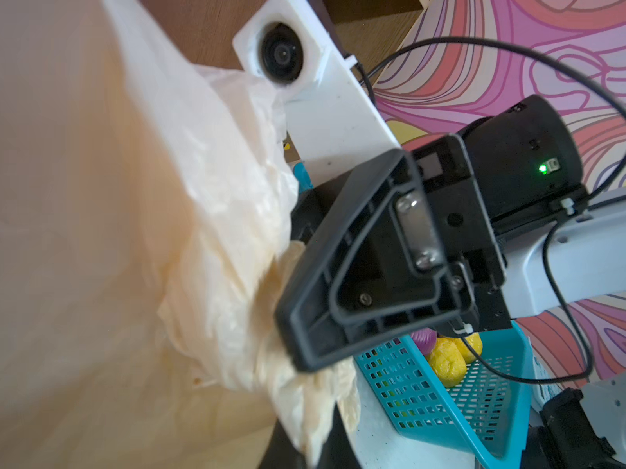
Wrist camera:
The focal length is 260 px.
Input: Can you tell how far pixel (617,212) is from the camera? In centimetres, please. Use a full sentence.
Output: The distance from the camera to pixel (617,212) comes out to 16.8 cm.
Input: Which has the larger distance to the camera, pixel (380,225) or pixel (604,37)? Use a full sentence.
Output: Of pixel (380,225) and pixel (604,37), the one with the larger depth is pixel (604,37).
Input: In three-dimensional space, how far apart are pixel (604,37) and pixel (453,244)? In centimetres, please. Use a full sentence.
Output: In the real scene, pixel (604,37) and pixel (453,244) are separated by 55.9 cm, point to point.
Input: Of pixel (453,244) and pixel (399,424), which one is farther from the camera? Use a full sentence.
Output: Comparing how far pixel (399,424) and pixel (453,244) are from the camera, the farther is pixel (399,424).
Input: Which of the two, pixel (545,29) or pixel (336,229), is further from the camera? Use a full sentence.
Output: Of pixel (545,29) and pixel (336,229), the camera is farther from pixel (545,29).
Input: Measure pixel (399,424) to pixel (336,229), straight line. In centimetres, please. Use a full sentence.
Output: The real-world distance between pixel (399,424) and pixel (336,229) is approximately 32.0 cm.
